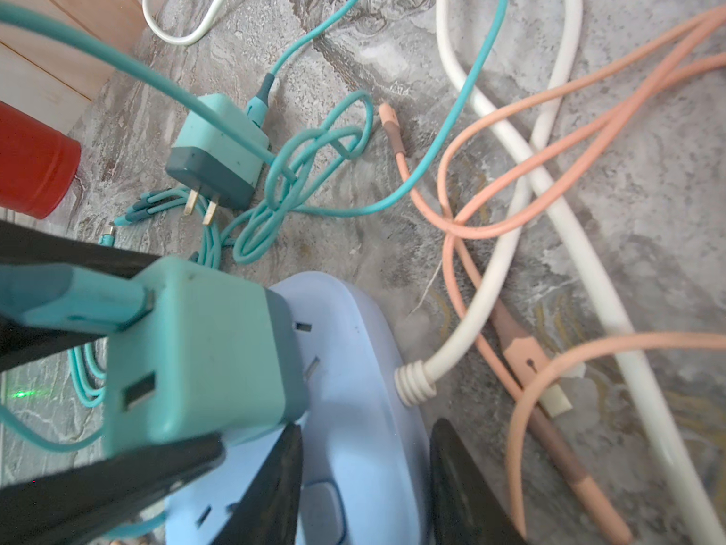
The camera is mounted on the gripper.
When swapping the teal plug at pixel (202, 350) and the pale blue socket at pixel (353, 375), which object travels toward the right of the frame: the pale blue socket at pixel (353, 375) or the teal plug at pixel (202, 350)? the teal plug
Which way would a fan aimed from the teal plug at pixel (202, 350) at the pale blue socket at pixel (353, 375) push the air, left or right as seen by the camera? right
